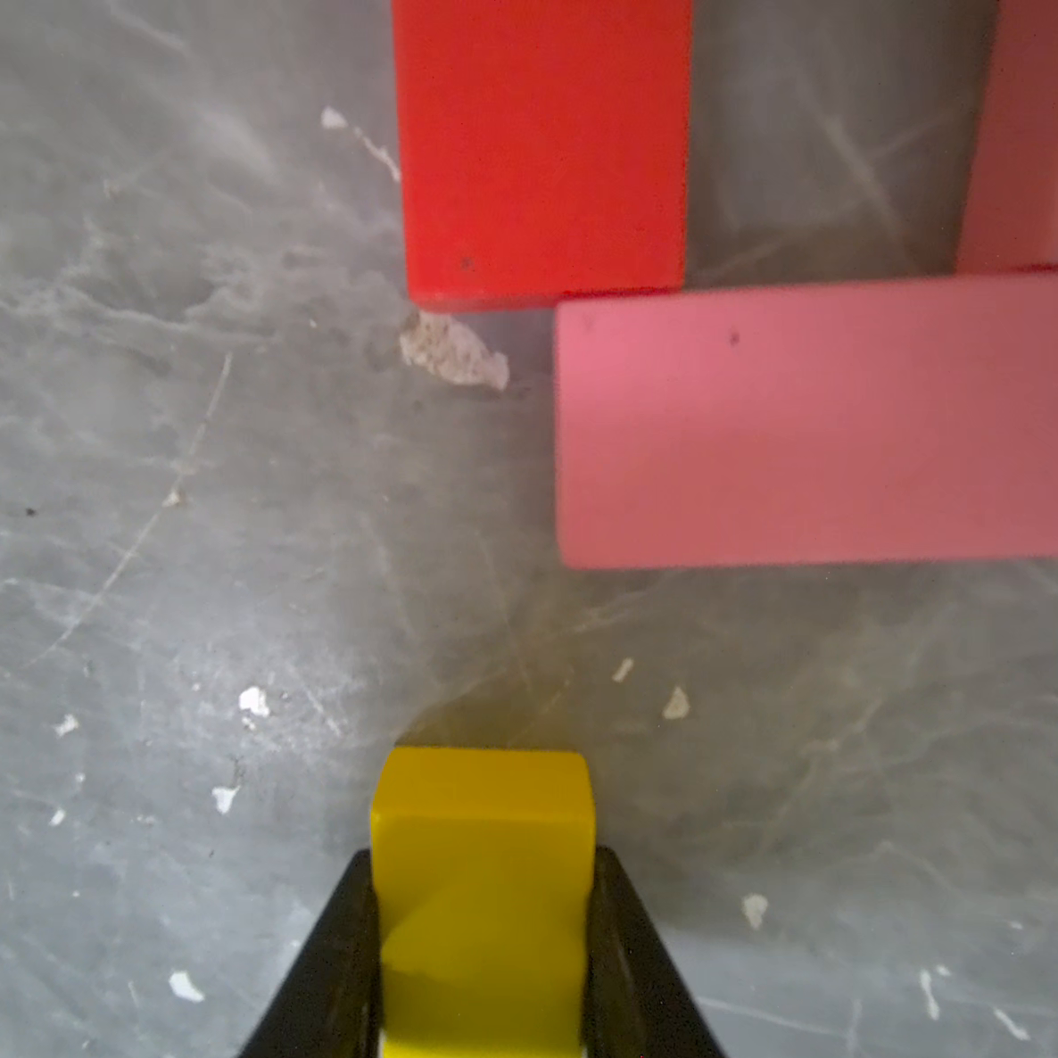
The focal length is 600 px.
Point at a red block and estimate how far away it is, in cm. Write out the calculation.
Pixel: (545, 91)
Edge pixels: (401, 155), (686, 155)
Apparent size = 686 - 401 = 285 px
True size ≈ 2.9 cm
Depth = focal length × true size / apparent size = 600 × 2.9 / 285 = 6.1 cm
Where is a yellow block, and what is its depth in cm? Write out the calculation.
Pixel: (480, 819)
Edge pixels: (379, 909), (586, 909)
Apparent size = 586 - 379 = 207 px
True size ≈ 2.7 cm
Depth = focal length × true size / apparent size = 600 × 2.7 / 207 = 7.8 cm
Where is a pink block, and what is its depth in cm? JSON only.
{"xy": [855, 421], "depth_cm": 6.6}
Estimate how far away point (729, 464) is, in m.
0.068
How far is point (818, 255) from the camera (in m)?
0.076
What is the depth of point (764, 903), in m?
0.097
